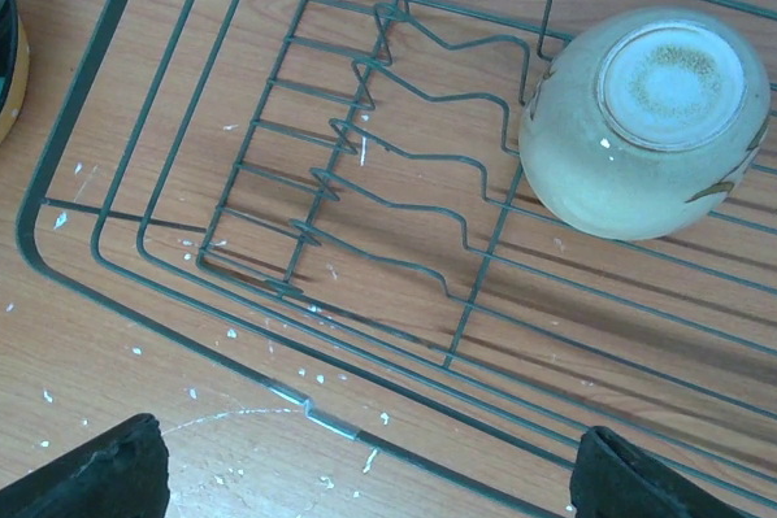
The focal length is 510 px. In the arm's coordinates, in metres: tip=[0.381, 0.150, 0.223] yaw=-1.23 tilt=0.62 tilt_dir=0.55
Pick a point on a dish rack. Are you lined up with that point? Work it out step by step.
Dish rack: at (348, 225)
Spot straight below the gripper: (427, 365)
Gap right in the picture ≈ -0.046 m
Gap up in the picture ≈ 0.085 m
Picture right, in the arm's axes = (cos(yaw), sin(yaw)) = (cos(-1.23), sin(-1.23)) = (0.334, -0.942)
Picture up, in the arm's axes = (-sin(yaw), cos(yaw)) = (0.942, 0.334)
Move = gap right × picture right + gap up × picture up = -0.046 × (0.334, -0.942) + 0.085 × (0.942, 0.334) = (0.065, 0.072) m
Goal = tip + move = (0.381, 0.150) + (0.065, 0.072) = (0.446, 0.222) m
Distance to move = √(0.065² + 0.072²) = 0.097 m
Lined up (within 0.02 m)? 0.097 ≥ 0.02, so no
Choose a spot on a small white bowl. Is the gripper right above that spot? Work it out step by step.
Small white bowl: at (646, 117)
Spot straight below the gripper: (427, 365)
Gap right in the picture ≈ 0.100 m
Gap up in the picture ≈ 0.109 m
Picture right, in the arm's axes = (cos(yaw), sin(yaw)) = (cos(-1.23), sin(-1.23)) = (0.334, -0.942)
Picture up, in the arm's axes = (-sin(yaw), cos(yaw)) = (0.942, 0.334)
Move = gap right × picture right + gap up × picture up = 0.100 × (0.334, -0.942) + 0.109 × (0.942, 0.334) = (0.136, -0.058) m
Goal = tip + move = (0.381, 0.150) + (0.136, -0.058) = (0.517, 0.092) m
Distance to move = √(0.136² + (-0.058)²) = 0.148 m
Lined up (within 0.02 m)? 0.148 ≥ 0.02, so no
